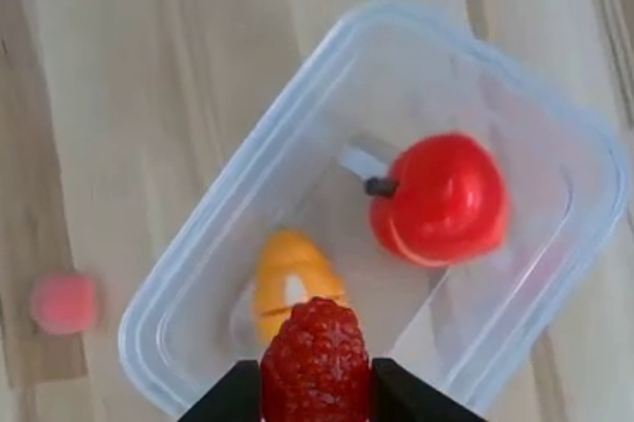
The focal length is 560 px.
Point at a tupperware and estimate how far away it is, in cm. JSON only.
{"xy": [400, 81], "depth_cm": 28.3}
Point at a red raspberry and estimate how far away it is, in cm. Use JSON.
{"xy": [316, 367], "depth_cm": 9.9}
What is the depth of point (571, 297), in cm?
27.5
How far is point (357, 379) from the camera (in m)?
0.10
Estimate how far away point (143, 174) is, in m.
0.29
